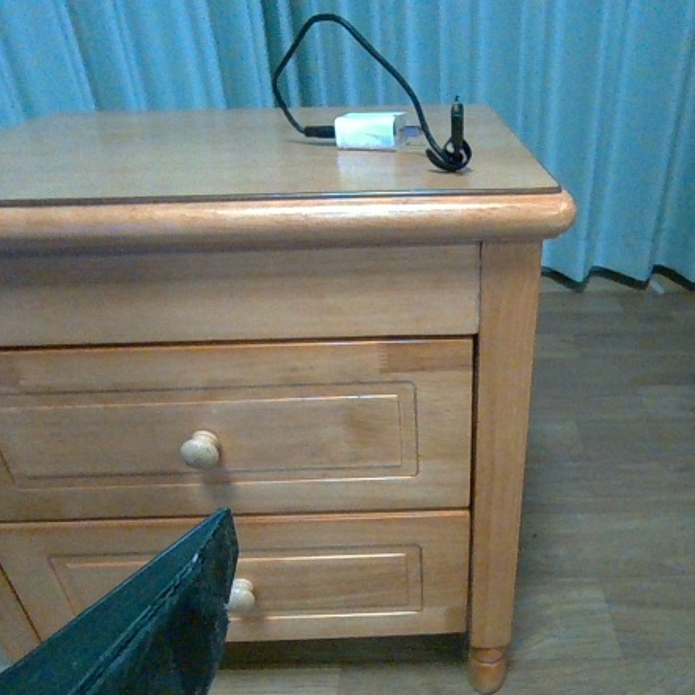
Q: gripper has to go right for the drawer at (356, 425)?
A: no
Q: How much further along its pointing direction must the tool tip go to reach the level of the drawer at (356, 425)? Measure in m.
A: 0.281 metres
Q: Give me the side offset to the knob at (202, 452), measured from the fingertips. Measure in m.
A: left: 0.160 metres
Q: How far must I push the gripper forward so the fingertips line up with the knob at (202, 452)? Measure in m.
A: 0.258 metres
